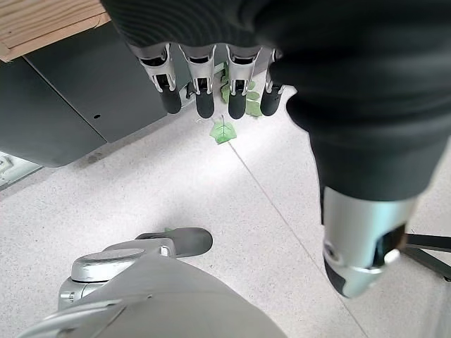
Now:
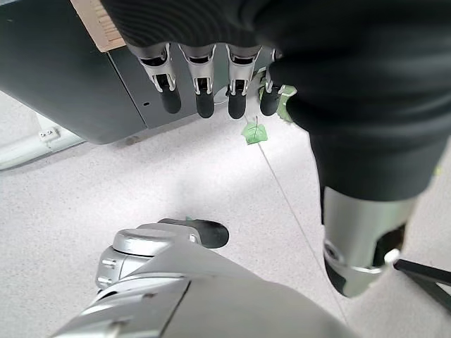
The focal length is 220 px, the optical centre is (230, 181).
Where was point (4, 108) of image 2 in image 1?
out of view
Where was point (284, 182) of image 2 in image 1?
[260, 176]
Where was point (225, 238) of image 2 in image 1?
[209, 242]
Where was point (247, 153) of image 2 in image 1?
[218, 153]
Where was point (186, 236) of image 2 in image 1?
[156, 249]
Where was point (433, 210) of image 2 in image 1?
hidden
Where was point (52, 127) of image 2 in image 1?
[3, 157]
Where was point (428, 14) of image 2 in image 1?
on the gripper
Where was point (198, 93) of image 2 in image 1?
on the gripper
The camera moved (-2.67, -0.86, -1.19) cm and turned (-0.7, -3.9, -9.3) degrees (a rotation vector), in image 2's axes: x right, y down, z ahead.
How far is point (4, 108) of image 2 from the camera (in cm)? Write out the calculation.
Same point in image 1: out of view, so can't triangulate
Estimated depth: about 56.4 cm
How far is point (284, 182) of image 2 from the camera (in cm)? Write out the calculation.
Same point in image 1: (260, 176)
Lens distortion: small
Without the rotation = (260, 176) rotated by (0.7, 3.9, 9.3) degrees = (276, 179)
Shift in x = 276 - 284 = -8 px, too small to triangulate
Estimated depth: about 66.5 cm
